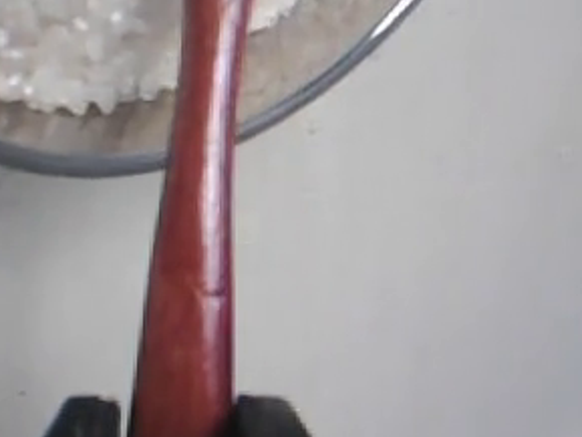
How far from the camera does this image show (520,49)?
0.356 meters

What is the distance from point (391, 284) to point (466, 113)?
0.073 meters

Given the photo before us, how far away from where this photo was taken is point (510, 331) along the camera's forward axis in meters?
0.510

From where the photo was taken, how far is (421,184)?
14.13 inches

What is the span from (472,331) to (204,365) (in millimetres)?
380

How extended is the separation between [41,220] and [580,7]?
22.8 cm

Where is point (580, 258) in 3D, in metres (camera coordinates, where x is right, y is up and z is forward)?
(0.145, -0.020, 0.522)

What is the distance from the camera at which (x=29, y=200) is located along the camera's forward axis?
8.88 inches

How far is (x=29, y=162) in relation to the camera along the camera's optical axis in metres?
0.129

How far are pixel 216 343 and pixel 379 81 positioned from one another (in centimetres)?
20.7

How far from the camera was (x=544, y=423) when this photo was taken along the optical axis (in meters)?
0.646

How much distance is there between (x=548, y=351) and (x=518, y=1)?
28.1 centimetres

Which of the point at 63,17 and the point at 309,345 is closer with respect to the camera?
the point at 63,17

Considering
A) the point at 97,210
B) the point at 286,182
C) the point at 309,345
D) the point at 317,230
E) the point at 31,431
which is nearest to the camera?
the point at 97,210

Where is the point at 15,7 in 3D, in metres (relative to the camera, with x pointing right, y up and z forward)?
(-0.035, 0.027, 0.123)

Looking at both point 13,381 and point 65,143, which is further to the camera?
point 13,381

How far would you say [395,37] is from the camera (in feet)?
0.973

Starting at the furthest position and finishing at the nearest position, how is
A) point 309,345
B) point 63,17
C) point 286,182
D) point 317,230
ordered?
point 309,345 > point 317,230 > point 286,182 > point 63,17

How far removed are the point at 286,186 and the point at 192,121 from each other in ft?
0.620

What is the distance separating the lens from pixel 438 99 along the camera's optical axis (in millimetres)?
334

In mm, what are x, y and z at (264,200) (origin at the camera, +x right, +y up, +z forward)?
(-8, 5, 294)

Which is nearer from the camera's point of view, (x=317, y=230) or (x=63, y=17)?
(x=63, y=17)

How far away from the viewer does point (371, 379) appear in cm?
42.0
